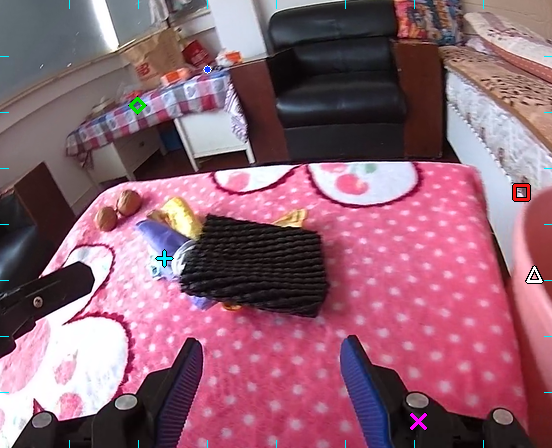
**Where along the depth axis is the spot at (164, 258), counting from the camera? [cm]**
22.9

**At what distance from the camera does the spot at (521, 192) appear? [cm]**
52.2

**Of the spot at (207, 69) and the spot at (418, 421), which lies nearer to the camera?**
spot at (418, 421)

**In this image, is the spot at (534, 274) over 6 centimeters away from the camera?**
Yes

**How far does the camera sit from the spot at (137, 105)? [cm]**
149.6

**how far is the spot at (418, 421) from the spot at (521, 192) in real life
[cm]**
70.5

